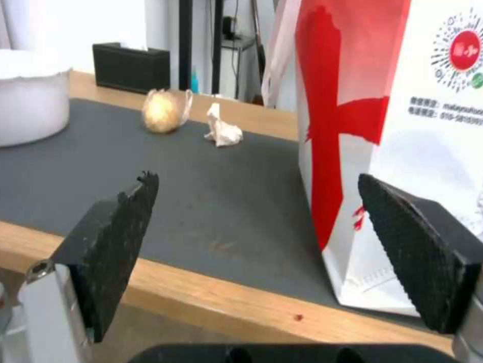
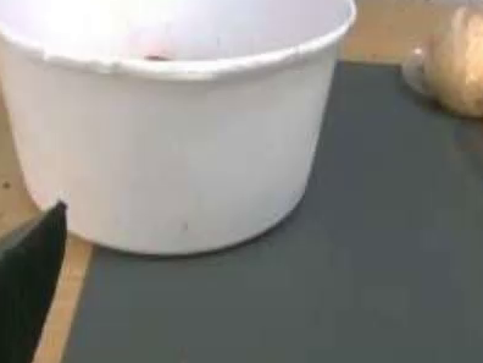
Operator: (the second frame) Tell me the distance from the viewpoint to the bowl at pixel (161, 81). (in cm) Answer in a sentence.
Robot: Measured from the camera, the bowl at pixel (161, 81) is 28.2 cm away.
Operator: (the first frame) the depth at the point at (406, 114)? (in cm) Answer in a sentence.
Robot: The camera is separated from the point at (406, 114) by 20.6 cm.
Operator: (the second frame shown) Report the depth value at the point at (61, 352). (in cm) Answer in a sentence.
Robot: From the lens, the point at (61, 352) is about 28.7 cm away.
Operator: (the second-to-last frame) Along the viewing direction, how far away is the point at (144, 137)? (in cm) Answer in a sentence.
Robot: Along the camera's viewing axis, the point at (144, 137) is 52.8 cm out.
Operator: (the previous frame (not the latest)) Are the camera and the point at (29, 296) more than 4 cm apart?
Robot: yes
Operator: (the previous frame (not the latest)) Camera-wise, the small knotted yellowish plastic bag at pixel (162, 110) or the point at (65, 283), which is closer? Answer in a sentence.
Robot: Of the small knotted yellowish plastic bag at pixel (162, 110) and the point at (65, 283), the one in front from the camera's view is the point at (65, 283).
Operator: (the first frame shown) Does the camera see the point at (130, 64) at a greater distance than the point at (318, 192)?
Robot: yes
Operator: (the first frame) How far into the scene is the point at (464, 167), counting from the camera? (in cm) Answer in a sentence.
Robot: The scene depth at the point at (464, 167) is 21.0 cm.
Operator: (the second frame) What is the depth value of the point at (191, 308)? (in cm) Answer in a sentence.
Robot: The point at (191, 308) lies at roughly 31.3 cm from the camera.
